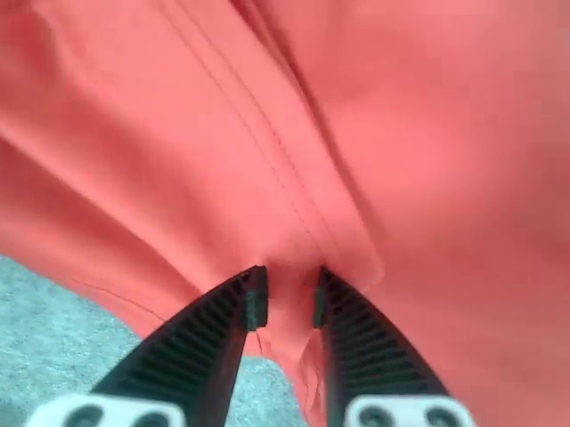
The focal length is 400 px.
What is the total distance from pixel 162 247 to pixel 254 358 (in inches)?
2.64

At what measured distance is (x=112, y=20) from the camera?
0.11 meters

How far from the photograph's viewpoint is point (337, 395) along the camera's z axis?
82mm

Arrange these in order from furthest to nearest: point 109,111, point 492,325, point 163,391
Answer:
point 492,325
point 109,111
point 163,391

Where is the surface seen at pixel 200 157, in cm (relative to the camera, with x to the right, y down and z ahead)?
(-2.9, -1.8, 12.7)

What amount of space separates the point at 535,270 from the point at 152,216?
132 mm

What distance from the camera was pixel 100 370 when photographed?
18.5cm

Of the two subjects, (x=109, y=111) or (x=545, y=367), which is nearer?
(x=109, y=111)

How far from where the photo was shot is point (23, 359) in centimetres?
18.5

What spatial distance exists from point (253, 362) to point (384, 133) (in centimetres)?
11.1

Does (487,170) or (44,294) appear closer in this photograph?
(487,170)

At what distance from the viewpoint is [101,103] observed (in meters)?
0.12

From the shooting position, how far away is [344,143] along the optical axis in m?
0.13

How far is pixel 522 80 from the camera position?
11.5cm

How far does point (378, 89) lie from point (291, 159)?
3.3 centimetres

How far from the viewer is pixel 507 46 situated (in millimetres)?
111

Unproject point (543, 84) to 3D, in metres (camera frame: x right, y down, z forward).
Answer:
(0.071, -0.037, 0.115)

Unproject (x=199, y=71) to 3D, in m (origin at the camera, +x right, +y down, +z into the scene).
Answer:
(-0.027, -0.041, 0.117)

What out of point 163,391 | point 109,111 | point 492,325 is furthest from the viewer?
point 492,325

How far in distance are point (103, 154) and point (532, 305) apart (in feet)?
0.51

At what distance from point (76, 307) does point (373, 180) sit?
0.13 meters

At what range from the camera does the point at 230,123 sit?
12.2 centimetres

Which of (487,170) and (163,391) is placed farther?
(487,170)
